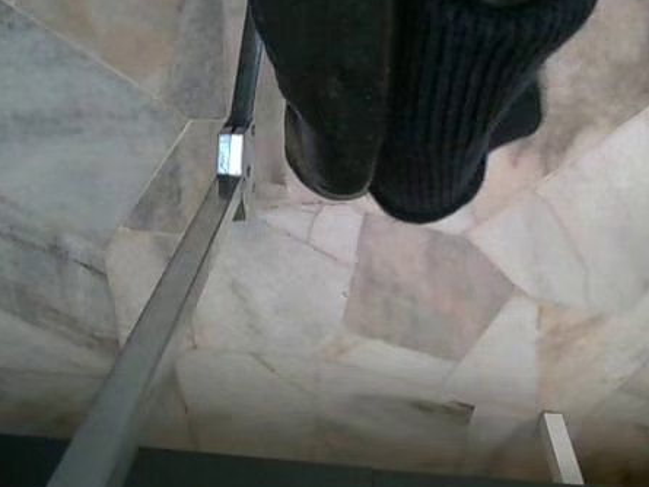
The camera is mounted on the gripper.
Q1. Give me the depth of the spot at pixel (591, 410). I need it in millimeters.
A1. Estimated at 1076 mm.

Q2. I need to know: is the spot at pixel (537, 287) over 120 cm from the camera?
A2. no

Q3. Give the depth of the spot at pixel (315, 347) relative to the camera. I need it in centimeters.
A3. The depth is 101.8 cm.

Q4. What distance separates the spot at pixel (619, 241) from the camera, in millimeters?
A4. The spot at pixel (619, 241) sits about 855 mm away.

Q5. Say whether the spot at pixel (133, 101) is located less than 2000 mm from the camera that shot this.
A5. yes

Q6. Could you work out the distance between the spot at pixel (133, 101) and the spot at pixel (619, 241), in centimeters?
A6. Around 72.5 cm, point to point.

